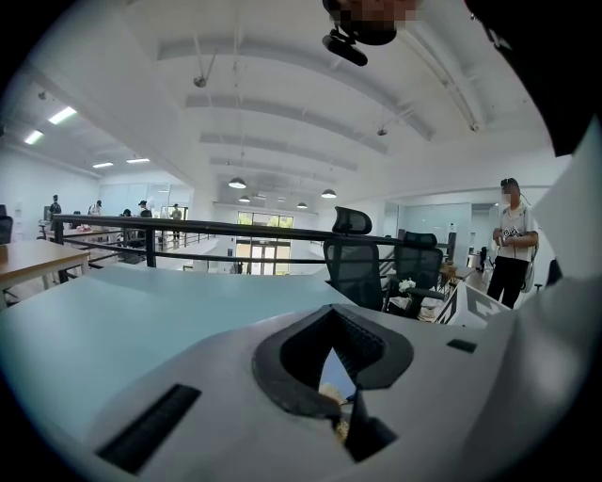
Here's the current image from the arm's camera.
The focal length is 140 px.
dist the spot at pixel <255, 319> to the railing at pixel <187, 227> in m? The railing at pixel <187, 227> lies at a distance from the spot at pixel <255, 319> of about 0.77 m.
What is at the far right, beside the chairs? It is a standing person in a light shirt and dark trousers.
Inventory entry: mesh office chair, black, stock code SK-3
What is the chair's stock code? SK-3
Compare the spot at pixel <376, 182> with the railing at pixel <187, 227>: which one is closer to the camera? Checking the spot at pixel <376, 182> against the railing at pixel <187, 227>, the one with less depth is the railing at pixel <187, 227>.
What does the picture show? The picture shows a fisheye view of a spacious white office with chairs, desks, a dark railing and several people.
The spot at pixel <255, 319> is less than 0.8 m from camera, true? Yes
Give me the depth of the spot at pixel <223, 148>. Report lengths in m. Along the camera's viewing axis, the spot at pixel <223, 148> is 3.95 m out.
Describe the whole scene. A wide fisheye view shows a bright, open office with a white beamed ceiling and hanging lamps. A dark railing runs across the middle, with black mesh office chairs near it and several people standing or working in the background. A pale surface and a grey device with a black-rimmed opening fill the foreground.
